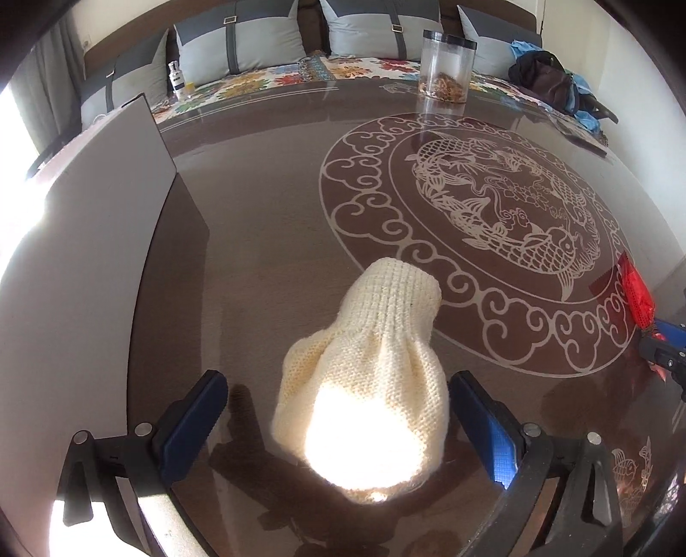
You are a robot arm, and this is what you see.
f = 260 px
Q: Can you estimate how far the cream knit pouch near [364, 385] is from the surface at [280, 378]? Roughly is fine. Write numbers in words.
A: two inches
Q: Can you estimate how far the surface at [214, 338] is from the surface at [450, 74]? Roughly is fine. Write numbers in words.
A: eighteen inches
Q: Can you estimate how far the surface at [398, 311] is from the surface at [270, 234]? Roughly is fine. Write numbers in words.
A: four inches
